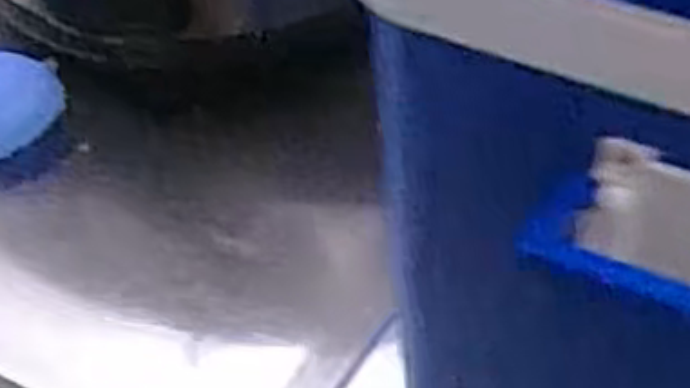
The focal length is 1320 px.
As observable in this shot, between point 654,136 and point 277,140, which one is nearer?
point 654,136

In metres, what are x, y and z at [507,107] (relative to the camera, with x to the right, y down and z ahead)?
(0.064, -0.034, 0.511)

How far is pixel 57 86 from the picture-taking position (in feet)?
3.10

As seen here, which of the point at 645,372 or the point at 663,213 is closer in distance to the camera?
the point at 663,213

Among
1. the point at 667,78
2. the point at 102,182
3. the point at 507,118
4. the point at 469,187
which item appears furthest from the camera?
the point at 102,182

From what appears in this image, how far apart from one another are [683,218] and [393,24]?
0.441 feet

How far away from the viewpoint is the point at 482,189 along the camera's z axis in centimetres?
56.6

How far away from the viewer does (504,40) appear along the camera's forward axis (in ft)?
1.58

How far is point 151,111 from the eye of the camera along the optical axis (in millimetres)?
1028

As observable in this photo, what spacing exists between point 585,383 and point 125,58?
1.679 feet

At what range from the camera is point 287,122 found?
1030 millimetres

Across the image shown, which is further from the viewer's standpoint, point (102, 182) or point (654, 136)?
point (102, 182)

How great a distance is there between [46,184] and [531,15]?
1.796ft

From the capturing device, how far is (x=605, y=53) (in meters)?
0.46

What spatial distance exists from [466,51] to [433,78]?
3.1 cm

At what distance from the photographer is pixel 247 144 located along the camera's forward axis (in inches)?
40.62

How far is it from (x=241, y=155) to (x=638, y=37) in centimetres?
60.1

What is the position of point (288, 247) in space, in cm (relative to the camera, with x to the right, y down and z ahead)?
(-3.7, 3.6, 88.5)

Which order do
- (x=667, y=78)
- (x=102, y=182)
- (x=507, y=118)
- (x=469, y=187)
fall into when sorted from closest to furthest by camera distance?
(x=667, y=78) < (x=507, y=118) < (x=469, y=187) < (x=102, y=182)

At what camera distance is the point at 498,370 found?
65.8 centimetres

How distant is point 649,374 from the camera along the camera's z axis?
0.60 m

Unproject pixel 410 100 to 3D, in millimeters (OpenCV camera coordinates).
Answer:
(27, -39, 553)

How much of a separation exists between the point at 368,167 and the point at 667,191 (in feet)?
1.84
